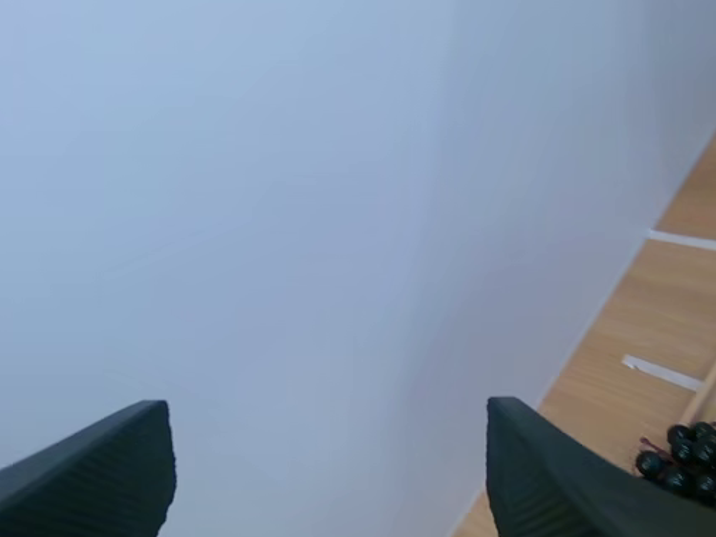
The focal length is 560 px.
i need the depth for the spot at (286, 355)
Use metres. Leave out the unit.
0.42
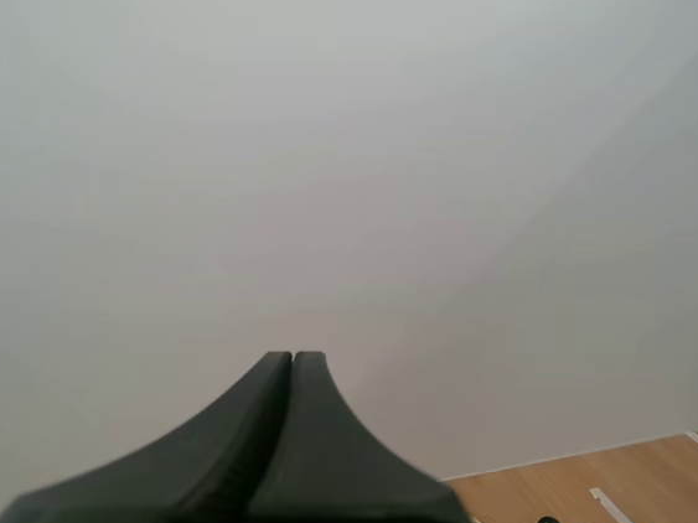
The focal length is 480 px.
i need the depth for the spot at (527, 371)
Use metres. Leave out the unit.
0.56
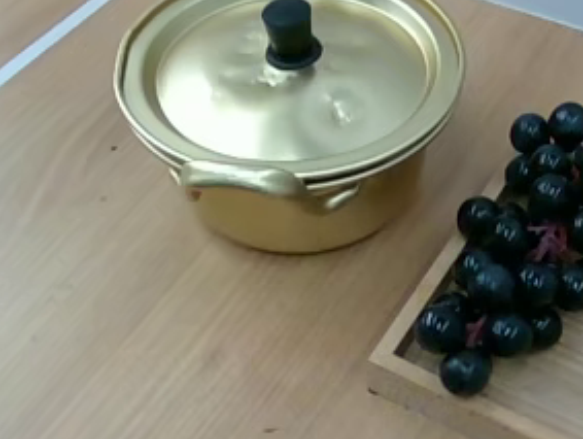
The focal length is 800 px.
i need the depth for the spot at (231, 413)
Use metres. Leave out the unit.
0.36
